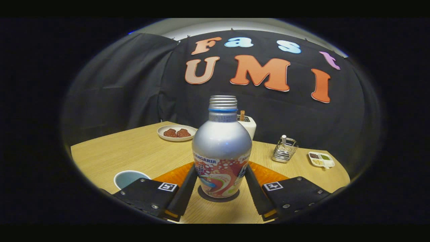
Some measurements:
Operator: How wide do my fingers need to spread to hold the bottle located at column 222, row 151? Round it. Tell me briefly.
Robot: The bottle located at column 222, row 151: about 6cm.
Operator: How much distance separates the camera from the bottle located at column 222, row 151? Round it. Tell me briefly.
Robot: The depth is 9cm.
